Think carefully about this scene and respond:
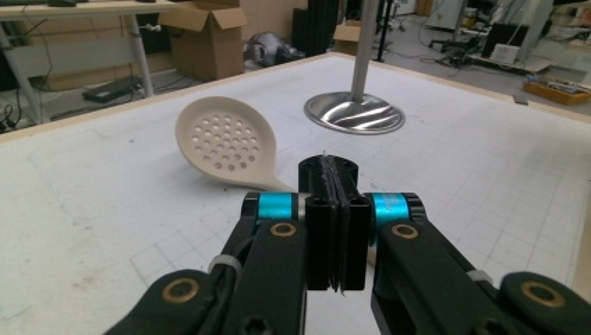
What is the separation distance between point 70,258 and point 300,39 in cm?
336.8

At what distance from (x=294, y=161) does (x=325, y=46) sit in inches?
105.30

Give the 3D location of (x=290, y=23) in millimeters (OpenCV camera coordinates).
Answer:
(-56, -1587, 3322)

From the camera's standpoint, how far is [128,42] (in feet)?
5.800

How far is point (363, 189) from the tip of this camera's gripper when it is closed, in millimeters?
195

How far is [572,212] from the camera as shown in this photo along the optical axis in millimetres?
284

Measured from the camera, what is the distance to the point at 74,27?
6.007 feet

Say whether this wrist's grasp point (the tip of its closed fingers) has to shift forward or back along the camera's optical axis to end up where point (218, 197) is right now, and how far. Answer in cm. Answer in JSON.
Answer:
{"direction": "forward", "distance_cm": 16.8}

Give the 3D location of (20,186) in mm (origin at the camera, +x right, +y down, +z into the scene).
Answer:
(-260, 18, 283)

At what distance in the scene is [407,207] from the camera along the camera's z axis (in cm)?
7.6

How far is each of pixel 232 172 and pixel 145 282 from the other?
126mm

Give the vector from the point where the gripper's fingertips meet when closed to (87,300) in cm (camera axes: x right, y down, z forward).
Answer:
(-14.4, 7.9, 8.0)

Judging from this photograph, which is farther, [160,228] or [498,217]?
[498,217]

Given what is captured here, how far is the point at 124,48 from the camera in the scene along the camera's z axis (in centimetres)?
176.6

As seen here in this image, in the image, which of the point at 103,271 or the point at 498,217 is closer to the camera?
the point at 103,271

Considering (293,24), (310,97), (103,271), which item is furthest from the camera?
(293,24)

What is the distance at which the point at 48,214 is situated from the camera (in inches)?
10.06

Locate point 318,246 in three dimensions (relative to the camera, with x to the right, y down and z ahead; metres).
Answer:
(0.006, 0.019, 0.075)

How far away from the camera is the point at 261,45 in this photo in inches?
99.03

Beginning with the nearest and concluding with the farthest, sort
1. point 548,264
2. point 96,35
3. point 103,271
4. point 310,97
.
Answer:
point 103,271
point 548,264
point 310,97
point 96,35

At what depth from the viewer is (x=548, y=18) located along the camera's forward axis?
3.141 metres

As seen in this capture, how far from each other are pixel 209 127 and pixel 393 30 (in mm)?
4608

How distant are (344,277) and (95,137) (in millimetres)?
390

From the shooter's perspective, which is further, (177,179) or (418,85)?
(418,85)

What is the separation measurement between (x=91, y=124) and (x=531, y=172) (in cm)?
53.8

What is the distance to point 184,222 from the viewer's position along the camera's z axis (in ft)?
0.832

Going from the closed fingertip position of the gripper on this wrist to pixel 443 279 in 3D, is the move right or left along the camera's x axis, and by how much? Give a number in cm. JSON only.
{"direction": "right", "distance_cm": 1.6}
